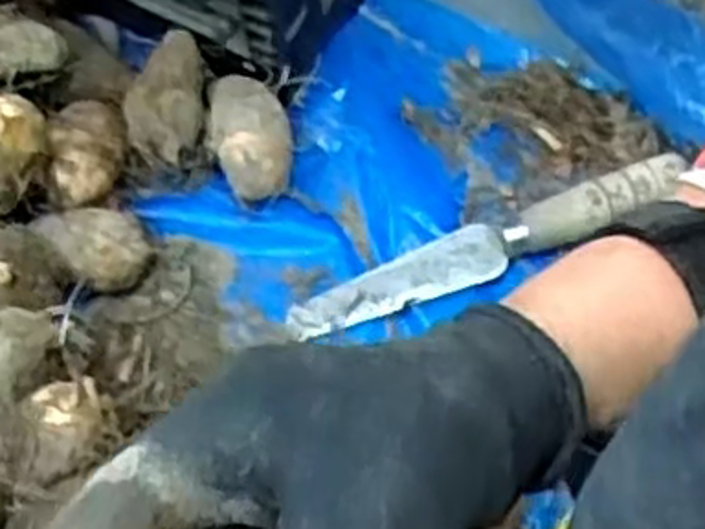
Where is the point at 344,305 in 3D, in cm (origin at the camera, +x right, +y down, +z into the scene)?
(-0.4, 1.9, 56.3)

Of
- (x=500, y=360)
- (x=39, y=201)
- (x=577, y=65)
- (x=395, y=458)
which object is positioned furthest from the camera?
(x=577, y=65)

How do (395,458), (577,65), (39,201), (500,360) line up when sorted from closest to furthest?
(395,458) → (500,360) → (39,201) → (577,65)

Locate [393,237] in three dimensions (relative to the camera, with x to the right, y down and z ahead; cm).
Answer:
(2.0, -1.3, 58.6)

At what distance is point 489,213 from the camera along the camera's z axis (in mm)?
596

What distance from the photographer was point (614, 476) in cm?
25.3

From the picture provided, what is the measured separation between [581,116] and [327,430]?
368 millimetres

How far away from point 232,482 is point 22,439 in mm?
218

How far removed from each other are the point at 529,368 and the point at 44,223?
12.31 inches

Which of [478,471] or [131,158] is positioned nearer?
[478,471]

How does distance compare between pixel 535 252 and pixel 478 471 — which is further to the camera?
pixel 535 252

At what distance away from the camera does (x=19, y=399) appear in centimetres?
47.8

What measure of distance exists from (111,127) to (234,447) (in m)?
0.316

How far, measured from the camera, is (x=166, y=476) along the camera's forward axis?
27.9cm

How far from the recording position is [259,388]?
0.295 meters

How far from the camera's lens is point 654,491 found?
9.12 inches

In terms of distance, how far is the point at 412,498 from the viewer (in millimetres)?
278

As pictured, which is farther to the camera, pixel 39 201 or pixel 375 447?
pixel 39 201

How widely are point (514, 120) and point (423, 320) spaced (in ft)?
0.416

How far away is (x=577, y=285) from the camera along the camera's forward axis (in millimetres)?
336

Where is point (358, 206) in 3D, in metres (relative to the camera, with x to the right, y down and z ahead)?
(0.003, -0.029, 0.592)

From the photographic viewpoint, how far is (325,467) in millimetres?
277

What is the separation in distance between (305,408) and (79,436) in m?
0.209
